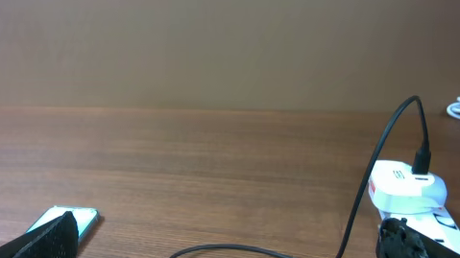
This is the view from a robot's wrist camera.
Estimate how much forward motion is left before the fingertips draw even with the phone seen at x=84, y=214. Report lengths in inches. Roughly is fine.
8in in the pointing direction.
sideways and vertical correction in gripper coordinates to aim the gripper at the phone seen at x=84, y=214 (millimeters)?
You'd move 171mm to the left and 184mm down.
